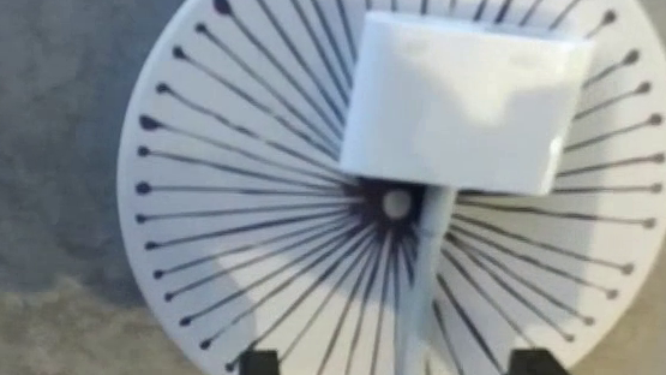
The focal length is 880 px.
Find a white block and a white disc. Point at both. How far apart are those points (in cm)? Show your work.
White block: pixel (466, 89), depth ≈ 14.6 cm
White disc: pixel (269, 239), depth ≈ 16.6 cm
Gap across the image ≈ 4.0 cm
Depth gap = 16.6 − 14.6 = 2.0 cm
Distance = √(gap across the image² + depth gap²) = √(4.0² + 2.0²) = 4.5 cm
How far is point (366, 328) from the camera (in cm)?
17.3
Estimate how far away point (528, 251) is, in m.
0.165
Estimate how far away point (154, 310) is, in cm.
17.3
